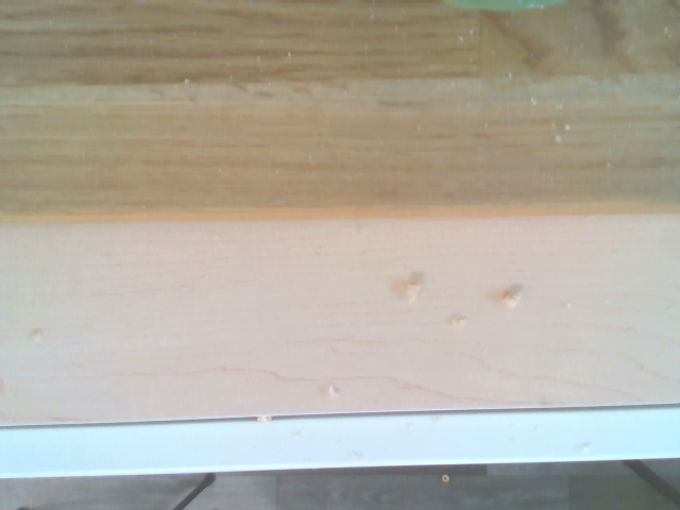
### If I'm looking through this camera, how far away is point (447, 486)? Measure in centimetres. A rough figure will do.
It's roughly 61 centimetres from the lens.

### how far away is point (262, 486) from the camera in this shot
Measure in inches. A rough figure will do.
I'd estimate 25 inches.

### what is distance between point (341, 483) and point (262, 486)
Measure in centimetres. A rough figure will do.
Somewhere around 8 centimetres.

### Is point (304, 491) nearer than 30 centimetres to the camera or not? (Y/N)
N

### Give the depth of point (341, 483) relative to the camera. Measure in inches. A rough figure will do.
Looks like 24 inches.

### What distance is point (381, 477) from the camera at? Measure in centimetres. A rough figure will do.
Close to 62 centimetres.

